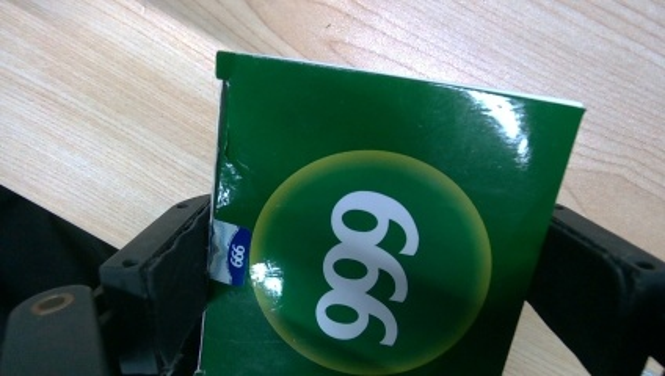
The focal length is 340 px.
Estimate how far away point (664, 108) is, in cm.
13.3
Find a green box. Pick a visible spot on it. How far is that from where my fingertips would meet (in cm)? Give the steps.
Where the fingertips would meet: pixel (358, 214), depth ≈ 11.2 cm
Green box: pixel (389, 176), depth ≈ 6.4 cm
Ahead = object depth - fingertip depth = 6.4 - 11.2 = -4.8 cm
Right of the fingertips ≈ 0.2 cm
Down from the fingertips ≈ -1.1 cm
Total distance = sqrt(ahead^2 + right^2 + down^2) = sqrt((-4.8)^2 + 0.2^2 + (-1.1)^2) = 4.9 cm
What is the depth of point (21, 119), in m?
0.159
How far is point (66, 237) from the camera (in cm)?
22.2
